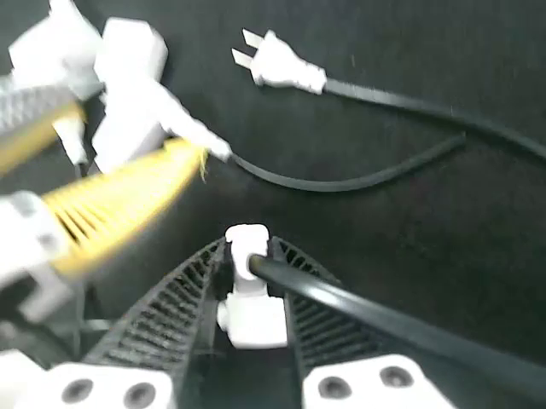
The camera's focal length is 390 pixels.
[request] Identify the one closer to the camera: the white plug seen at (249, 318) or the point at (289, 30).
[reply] The white plug seen at (249, 318)
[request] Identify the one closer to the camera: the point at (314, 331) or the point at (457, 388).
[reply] The point at (314, 331)
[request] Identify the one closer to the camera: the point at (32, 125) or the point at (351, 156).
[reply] The point at (32, 125)
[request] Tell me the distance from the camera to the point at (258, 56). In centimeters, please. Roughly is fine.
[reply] 21 cm
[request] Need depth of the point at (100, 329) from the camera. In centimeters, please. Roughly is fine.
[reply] 22 cm
